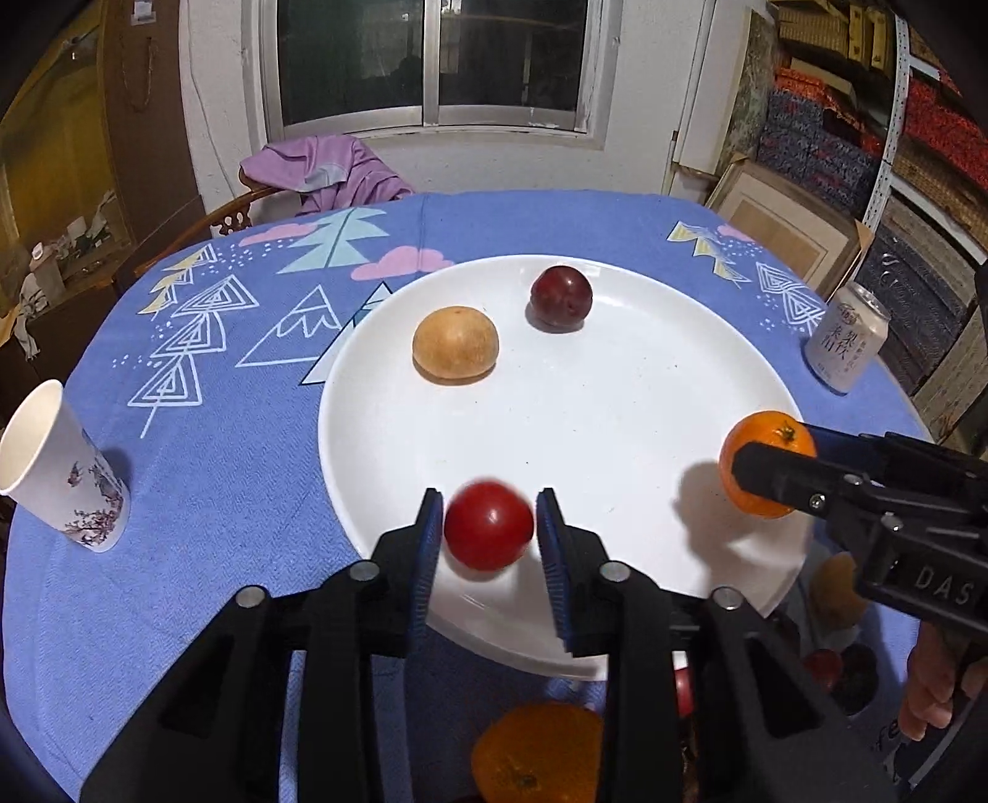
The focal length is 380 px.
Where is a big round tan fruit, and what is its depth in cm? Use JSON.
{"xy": [454, 344], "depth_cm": 19.0}
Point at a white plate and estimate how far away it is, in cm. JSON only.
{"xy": [615, 414], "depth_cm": 20.0}
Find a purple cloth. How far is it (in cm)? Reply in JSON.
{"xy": [334, 171], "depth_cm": 72.5}
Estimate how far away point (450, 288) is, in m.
0.232
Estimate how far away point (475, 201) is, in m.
0.393
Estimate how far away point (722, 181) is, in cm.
105.6
